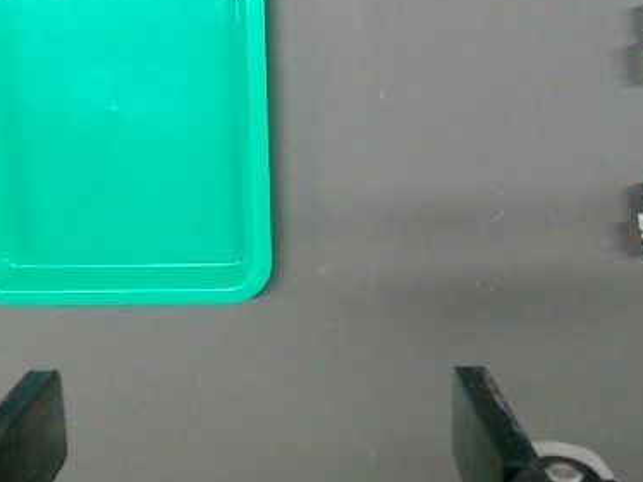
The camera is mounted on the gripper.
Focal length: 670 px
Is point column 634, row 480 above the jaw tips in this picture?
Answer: No.
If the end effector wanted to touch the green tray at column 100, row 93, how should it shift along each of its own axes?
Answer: 0.160 m to the left; 0.083 m up; 0.402 m forward.
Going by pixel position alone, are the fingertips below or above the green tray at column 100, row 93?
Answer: Below.
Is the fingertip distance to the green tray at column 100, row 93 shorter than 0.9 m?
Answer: Yes.
